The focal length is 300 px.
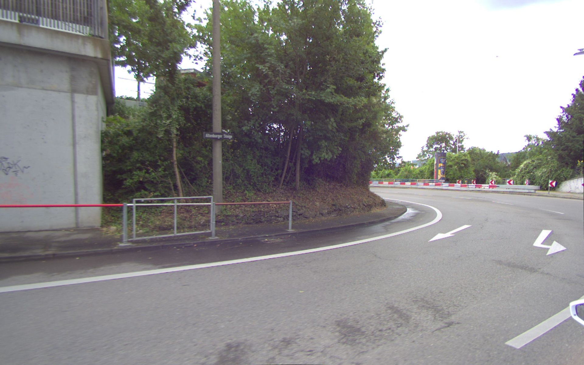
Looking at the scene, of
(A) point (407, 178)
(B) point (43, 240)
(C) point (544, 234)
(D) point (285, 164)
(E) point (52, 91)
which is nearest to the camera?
(B) point (43, 240)

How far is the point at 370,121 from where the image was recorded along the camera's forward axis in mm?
17268

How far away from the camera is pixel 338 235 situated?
29.5 ft

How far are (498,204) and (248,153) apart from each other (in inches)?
680

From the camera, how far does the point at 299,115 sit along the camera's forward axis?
39.7ft

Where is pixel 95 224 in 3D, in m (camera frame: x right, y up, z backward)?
(-5.22, -0.99, -7.88)

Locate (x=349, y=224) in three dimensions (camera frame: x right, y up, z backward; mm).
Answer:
(2162, -1466, -11617)

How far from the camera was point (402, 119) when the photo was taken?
17793mm

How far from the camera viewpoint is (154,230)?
26.2 ft

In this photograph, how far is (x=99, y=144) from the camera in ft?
28.8

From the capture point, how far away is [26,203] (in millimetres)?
5991

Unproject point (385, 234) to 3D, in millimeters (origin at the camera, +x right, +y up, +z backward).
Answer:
(2813, -1474, -9262)

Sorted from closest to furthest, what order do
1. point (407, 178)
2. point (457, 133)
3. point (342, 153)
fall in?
point (342, 153) → point (407, 178) → point (457, 133)

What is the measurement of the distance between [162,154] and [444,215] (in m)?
12.8

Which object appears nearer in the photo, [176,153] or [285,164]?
[176,153]

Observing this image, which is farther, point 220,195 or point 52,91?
point 220,195

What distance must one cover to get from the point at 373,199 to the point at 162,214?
45.2 feet

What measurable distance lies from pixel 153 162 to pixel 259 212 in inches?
150

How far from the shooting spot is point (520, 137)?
49558 mm

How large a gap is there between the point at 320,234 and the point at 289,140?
487cm

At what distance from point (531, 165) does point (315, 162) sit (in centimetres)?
3120

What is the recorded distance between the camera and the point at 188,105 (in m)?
9.19

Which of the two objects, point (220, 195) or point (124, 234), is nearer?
point (124, 234)
